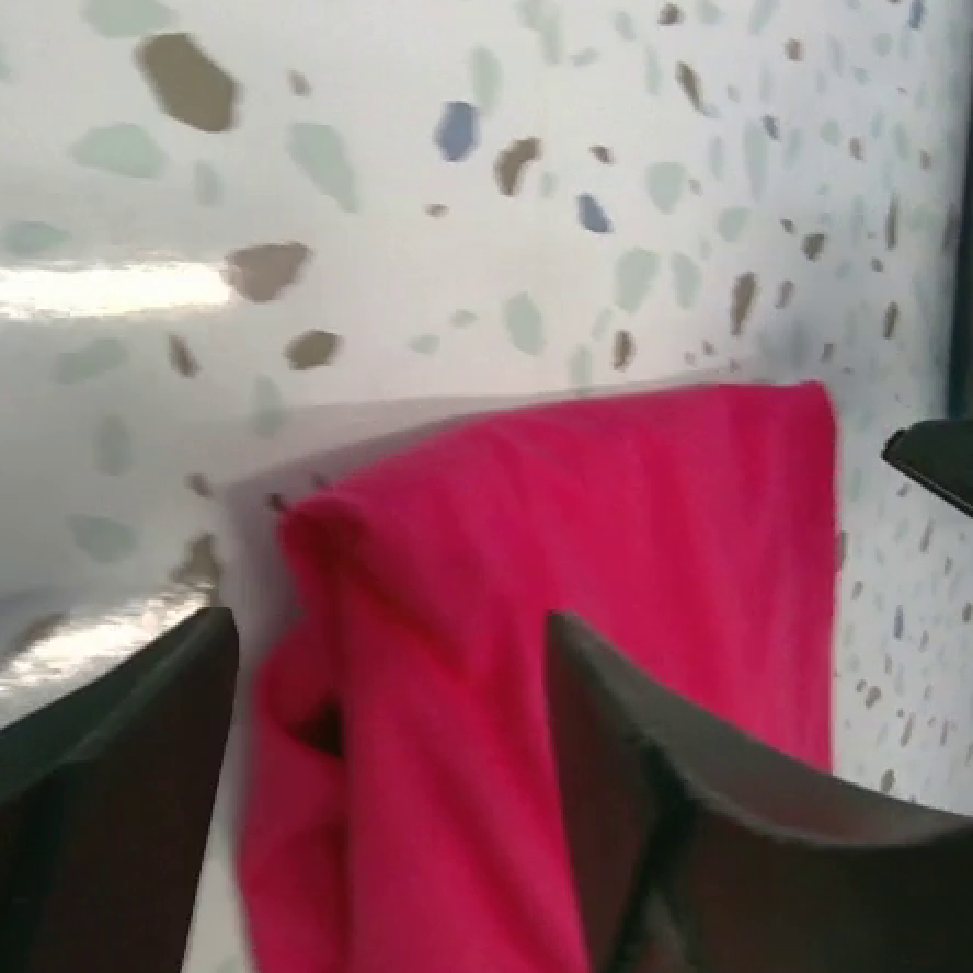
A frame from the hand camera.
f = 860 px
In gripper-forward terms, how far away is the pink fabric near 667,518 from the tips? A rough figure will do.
8 cm
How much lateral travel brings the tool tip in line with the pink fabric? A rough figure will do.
8 cm to the right
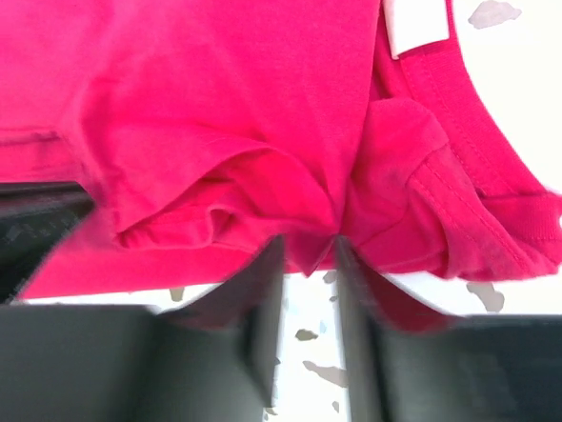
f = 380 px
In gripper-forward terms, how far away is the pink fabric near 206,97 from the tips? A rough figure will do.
7 cm
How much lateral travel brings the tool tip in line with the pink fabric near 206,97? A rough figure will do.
5 cm to the left
